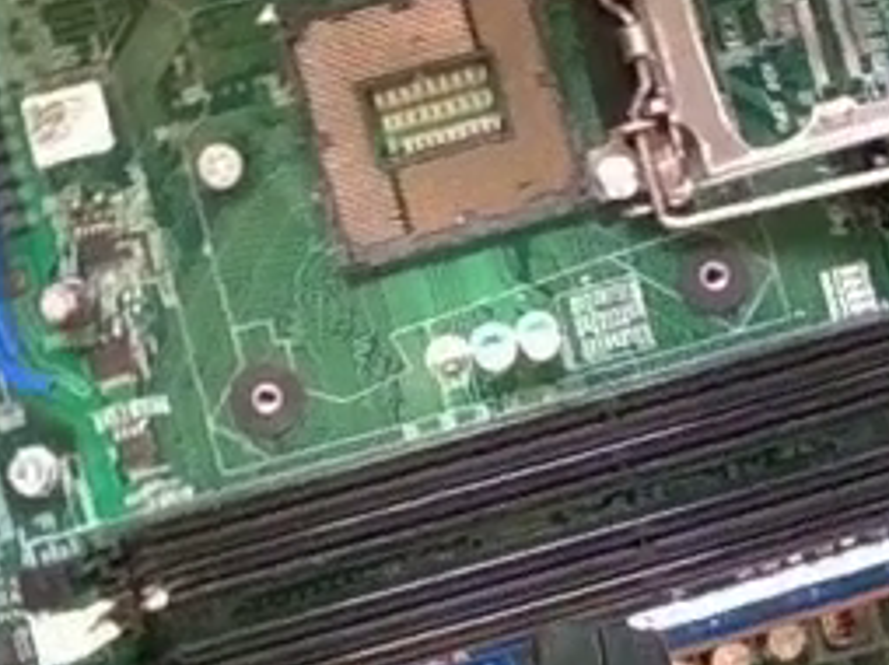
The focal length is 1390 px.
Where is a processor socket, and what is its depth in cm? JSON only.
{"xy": [414, 103], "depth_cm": 22.3}
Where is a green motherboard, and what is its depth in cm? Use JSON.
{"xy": [190, 267], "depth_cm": 22.2}
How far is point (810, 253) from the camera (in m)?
0.227
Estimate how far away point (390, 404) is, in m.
0.223
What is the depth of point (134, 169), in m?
0.222
